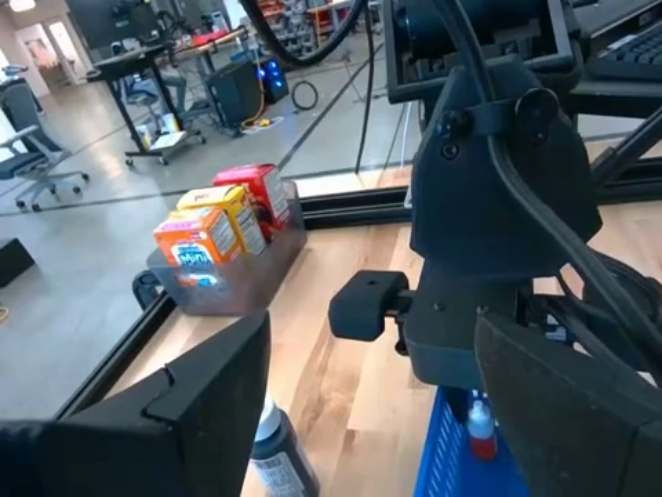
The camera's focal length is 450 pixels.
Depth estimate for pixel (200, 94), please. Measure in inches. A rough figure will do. 184 in
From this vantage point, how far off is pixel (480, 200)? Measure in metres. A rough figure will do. 0.15 m
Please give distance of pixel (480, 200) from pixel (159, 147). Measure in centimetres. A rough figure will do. 434 cm
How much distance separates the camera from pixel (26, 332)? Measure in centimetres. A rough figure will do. 235 cm
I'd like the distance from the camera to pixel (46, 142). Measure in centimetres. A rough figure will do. 406 cm
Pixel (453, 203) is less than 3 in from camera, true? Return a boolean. False
